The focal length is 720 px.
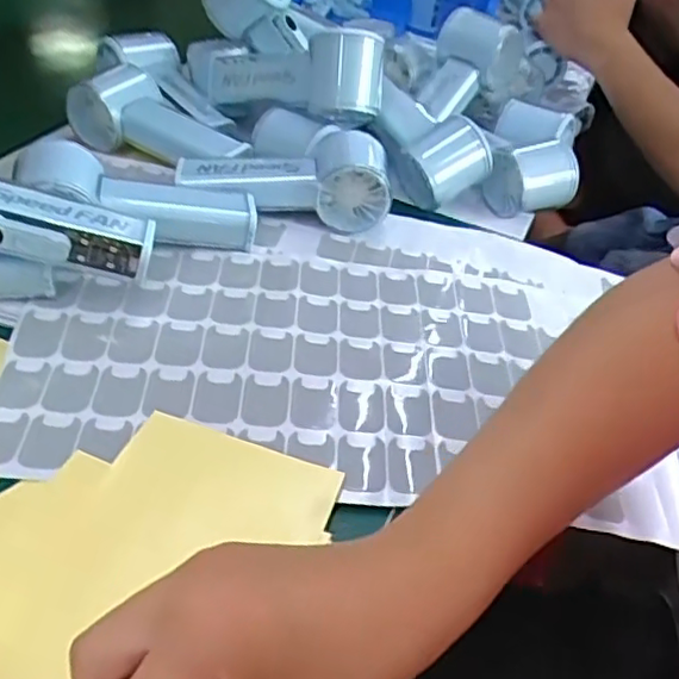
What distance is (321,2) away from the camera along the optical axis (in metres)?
1.011

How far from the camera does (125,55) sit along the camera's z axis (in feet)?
2.148

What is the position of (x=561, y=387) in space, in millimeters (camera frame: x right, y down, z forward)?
(99, 22, 322)

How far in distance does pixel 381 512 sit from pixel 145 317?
18.5 centimetres

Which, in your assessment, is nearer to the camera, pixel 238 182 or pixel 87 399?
pixel 87 399

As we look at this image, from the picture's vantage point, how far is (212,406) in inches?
15.58

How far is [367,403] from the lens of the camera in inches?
15.72

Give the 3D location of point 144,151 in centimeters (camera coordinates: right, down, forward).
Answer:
(-15.9, -15.3, 59.2)

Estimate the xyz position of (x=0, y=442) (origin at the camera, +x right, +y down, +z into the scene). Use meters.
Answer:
(-0.170, 0.052, 0.364)

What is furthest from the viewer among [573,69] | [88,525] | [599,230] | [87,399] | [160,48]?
[599,230]

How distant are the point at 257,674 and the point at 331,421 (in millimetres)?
184

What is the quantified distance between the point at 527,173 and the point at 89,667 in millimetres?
470

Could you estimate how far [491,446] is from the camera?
1.000 feet

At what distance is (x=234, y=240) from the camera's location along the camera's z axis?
0.488 metres

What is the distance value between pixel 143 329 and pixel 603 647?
1.123ft

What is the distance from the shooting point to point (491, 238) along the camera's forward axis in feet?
1.838

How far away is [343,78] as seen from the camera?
22.31 inches

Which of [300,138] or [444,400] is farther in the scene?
[300,138]

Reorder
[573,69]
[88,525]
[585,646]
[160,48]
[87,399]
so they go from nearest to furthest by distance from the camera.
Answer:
[88,525], [87,399], [585,646], [160,48], [573,69]

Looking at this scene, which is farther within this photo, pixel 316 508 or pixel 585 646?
pixel 585 646

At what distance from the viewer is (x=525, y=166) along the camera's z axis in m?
0.567

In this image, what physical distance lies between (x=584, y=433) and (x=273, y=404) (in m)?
0.165

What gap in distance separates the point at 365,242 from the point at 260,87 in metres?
0.175
